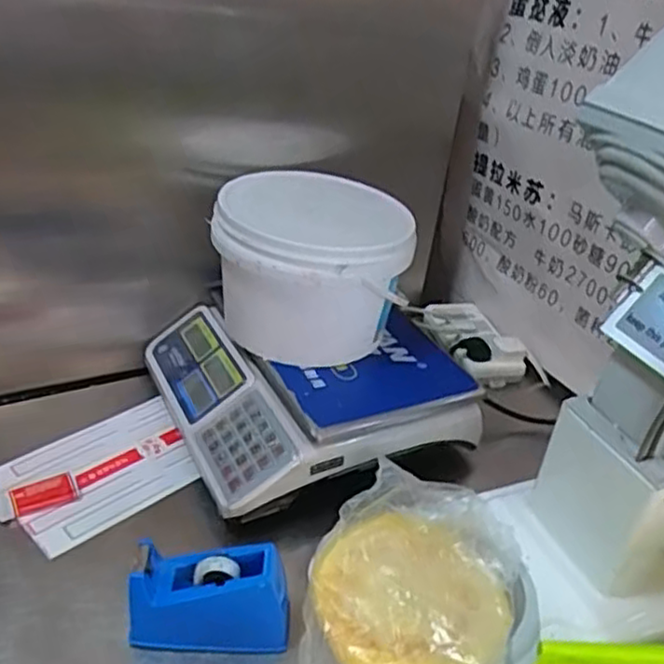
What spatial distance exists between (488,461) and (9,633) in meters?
0.607

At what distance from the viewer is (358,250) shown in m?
0.726

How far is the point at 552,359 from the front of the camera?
1023mm

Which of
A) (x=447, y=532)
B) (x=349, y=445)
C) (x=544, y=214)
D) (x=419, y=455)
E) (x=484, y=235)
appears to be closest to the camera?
(x=447, y=532)

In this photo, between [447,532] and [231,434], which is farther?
[231,434]

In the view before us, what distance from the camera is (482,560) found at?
2.151 ft

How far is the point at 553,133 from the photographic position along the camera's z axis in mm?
932

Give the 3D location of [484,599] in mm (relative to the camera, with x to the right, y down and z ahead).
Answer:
(139, 243, 617)

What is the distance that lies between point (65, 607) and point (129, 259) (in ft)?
2.205

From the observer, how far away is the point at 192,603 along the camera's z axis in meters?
0.585

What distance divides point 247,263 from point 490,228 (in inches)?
19.39

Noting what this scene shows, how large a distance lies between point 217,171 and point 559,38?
47.1 centimetres

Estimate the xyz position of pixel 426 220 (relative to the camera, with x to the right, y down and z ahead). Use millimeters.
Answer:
(156, -184, 1136)

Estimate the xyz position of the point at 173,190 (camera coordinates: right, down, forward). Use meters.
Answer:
(-0.218, -0.195, 0.954)

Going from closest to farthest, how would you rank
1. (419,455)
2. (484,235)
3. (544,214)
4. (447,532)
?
(447,532) → (419,455) → (544,214) → (484,235)

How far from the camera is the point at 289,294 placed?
0.746 meters

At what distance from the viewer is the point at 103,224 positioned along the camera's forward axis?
107.3cm

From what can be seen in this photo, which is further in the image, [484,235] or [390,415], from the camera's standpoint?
[484,235]

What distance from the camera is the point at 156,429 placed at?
2.822ft

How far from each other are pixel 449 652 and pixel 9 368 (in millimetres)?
689

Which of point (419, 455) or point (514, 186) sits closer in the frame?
point (419, 455)

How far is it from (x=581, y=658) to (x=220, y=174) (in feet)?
2.265

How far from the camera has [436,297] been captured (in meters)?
1.190
